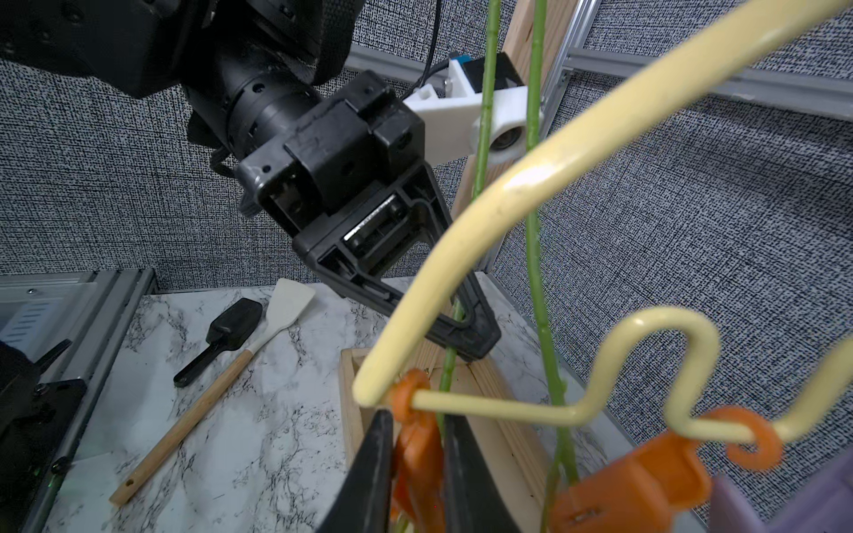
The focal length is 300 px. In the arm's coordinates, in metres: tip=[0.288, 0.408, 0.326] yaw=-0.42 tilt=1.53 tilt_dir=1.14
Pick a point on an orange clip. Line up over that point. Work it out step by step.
Orange clip: at (419, 454)
Spot straight below the gripper: (417, 428)
Offset right in the picture ≈ -0.001 m
Offset up in the picture ≈ -0.012 m
Picture right, in the arm's axes = (cos(yaw), sin(yaw)) = (cos(-0.42), sin(-0.42)) = (0.913, -0.408)
Picture up, in the arm's axes = (-sin(yaw), cos(yaw)) = (0.408, 0.913)
Move = offset right * picture right + offset up * picture up = -0.001 * (0.913, -0.408) + (-0.012) * (0.408, 0.913) = (-0.006, -0.011) m
Target = tip + move = (0.288, 0.408) + (-0.006, -0.011) = (0.282, 0.397) m
Length of the move = sqrt((-0.006)^2 + (-0.011)^2) = 0.013 m
Lined up before moving (within 0.02 m)? 0.013 < 0.02, so yes
